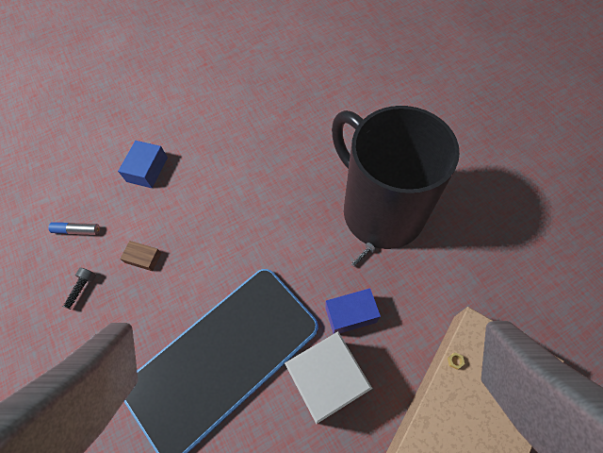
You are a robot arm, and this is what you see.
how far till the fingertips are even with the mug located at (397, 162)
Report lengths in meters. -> The along-axis distance from the fingertips to the mug located at (397, 162) works out to 0.287 meters.
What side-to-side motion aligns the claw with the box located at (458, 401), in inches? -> The arm's lateral step to align the jaws with the box located at (458, 401) is 4.1 inches right.
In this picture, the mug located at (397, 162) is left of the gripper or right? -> For alignment with the mug located at (397, 162), the direction of travel is right.
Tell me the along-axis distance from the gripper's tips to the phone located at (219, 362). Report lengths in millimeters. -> To be level with the phone located at (219, 362), the gripper must still advance 201 millimeters.
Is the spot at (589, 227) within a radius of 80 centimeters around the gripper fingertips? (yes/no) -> yes
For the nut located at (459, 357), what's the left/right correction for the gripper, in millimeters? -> Compared with the fingertips, the nut located at (459, 357) sits off to the side by 108 millimeters right.
